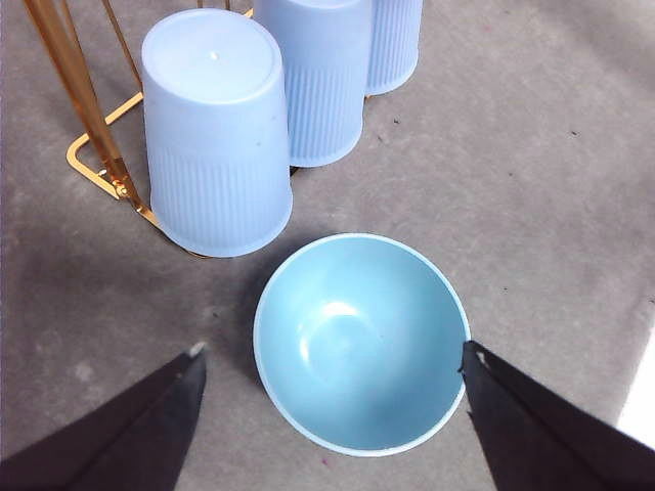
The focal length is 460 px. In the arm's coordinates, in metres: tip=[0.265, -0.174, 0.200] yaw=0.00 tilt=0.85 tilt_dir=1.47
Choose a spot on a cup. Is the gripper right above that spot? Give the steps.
Cup: at (215, 104)
Where the gripper would land: (311, 425)
Offset right in the picture ≈ -0.046 m
Offset up in the picture ≈ 0.106 m
Picture right, in the arm's axes = (cos(yaw), sin(yaw)) = (cos(0.00), sin(0.00)) = (1.000, 0.000)
Picture up, in the arm's axes = (-sin(yaw), cos(yaw)) = (0.000, 1.000)
Move = offset right × picture right + offset up × picture up = -0.046 × (1.000, 0.000) + 0.106 × (0.000, 1.000) = (-0.046, 0.106) m
New position = tip + move = (0.265, -0.174) + (-0.046, 0.106) = (0.219, -0.068) m
Length of the move = √((-0.046)² + 0.106²) = 0.116 m
Lined up (within 0.02 m)? 0.116 ≥ 0.02, so no
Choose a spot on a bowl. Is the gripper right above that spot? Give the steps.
Bowl: at (360, 335)
Where the gripper would land: (311, 425)
Offset right in the picture ≈ 0.033 m
Offset up in the picture ≈ 0.060 m
Picture right, in the arm's axes = (cos(yaw), sin(yaw)) = (cos(0.00), sin(0.00)) = (1.000, 0.000)
Picture up, in the arm's axes = (-sin(yaw), cos(yaw)) = (0.000, 1.000)
Move = offset right × picture right + offset up × picture up = 0.033 × (1.000, 0.000) + 0.060 × (0.000, 1.000) = (0.033, 0.060) m
New position = tip + move = (0.265, -0.174) + (0.033, 0.060) = (0.298, -0.114) m
Length of the move = √(0.033² + 0.060²) = 0.068 m
Lined up (within 0.02 m)? 0.068 ≥ 0.02, so no
